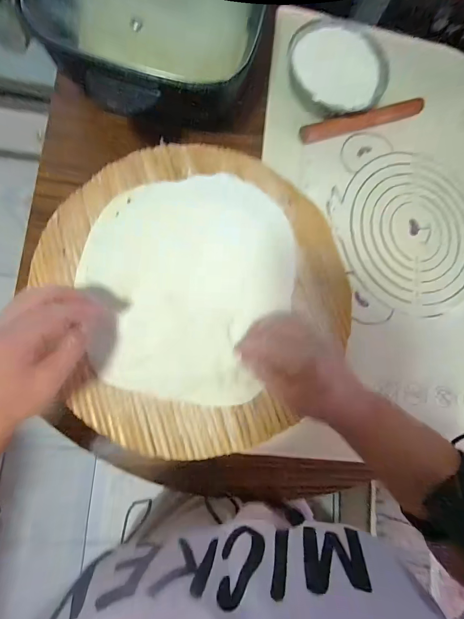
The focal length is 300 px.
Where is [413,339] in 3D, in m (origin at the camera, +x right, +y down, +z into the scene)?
(0.301, 0.049, 0.501)

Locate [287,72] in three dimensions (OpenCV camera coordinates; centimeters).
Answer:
(9.3, -39.7, 50.6)

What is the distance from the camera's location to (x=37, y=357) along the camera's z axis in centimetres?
23.4

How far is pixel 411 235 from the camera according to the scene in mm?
524

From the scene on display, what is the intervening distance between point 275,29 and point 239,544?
2.497 feet

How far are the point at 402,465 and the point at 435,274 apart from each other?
0.378 meters

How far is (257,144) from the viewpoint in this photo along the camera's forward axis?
0.513m

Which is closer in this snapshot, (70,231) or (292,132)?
(70,231)

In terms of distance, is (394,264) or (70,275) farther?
(394,264)

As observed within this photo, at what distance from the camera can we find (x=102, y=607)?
202mm

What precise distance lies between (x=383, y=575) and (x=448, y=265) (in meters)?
0.484

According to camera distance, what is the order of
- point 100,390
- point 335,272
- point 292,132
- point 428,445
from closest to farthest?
point 428,445, point 100,390, point 335,272, point 292,132

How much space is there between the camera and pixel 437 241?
52.5 cm

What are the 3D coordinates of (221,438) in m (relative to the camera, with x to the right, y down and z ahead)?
(-0.011, 0.144, 0.337)

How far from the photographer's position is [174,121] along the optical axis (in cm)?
47.5

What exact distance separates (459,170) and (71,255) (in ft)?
2.251

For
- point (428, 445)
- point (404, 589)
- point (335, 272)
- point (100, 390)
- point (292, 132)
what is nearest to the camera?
point (404, 589)

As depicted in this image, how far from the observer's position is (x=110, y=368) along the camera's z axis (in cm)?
32.6

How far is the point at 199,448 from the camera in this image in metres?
0.332

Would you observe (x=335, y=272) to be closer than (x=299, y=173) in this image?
Yes

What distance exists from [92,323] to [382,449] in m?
0.305

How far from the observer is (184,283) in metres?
0.331

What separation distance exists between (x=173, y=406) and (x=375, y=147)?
0.542 m
